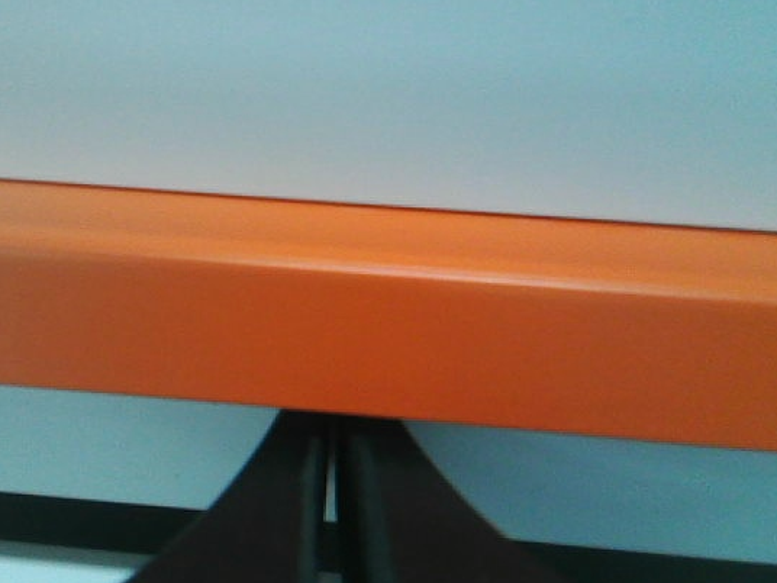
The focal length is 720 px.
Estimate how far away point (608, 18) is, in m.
0.089
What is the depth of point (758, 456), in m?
0.148
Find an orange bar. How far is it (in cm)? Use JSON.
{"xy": [510, 321], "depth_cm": 8.5}
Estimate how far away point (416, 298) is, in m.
0.086
